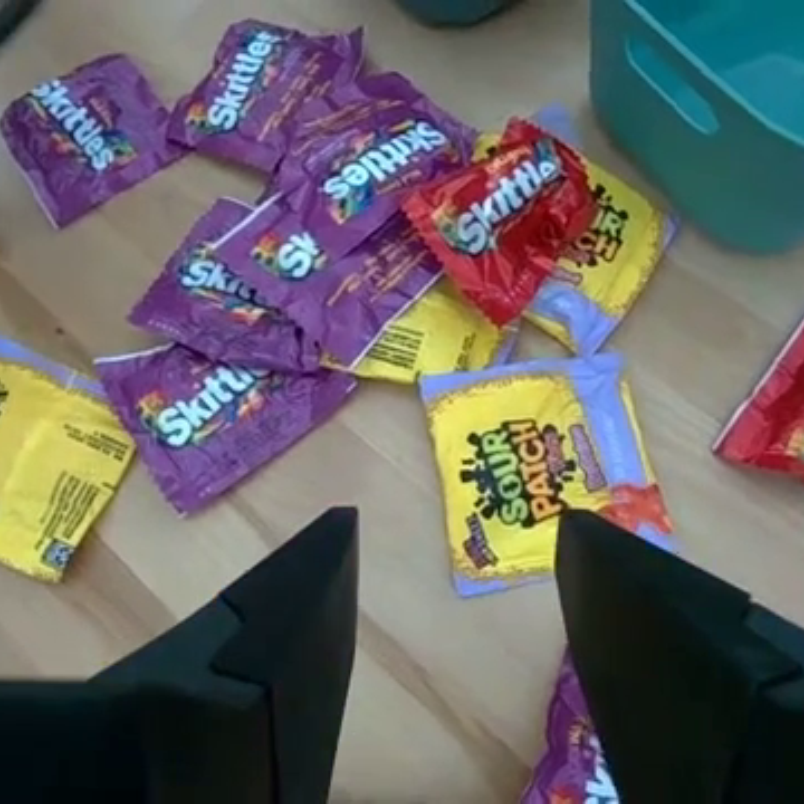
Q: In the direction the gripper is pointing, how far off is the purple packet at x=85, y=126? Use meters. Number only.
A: 0.262
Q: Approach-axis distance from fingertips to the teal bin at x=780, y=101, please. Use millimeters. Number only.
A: 247
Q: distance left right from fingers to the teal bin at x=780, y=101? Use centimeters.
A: 16.1 to the right
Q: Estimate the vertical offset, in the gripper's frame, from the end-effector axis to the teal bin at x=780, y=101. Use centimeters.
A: 7.1 up
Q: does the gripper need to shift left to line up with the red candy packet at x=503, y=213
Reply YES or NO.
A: NO
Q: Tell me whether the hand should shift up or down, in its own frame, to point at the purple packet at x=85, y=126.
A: up
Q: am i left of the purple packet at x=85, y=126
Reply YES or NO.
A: NO
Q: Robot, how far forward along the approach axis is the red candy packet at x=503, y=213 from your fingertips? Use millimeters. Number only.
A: 173
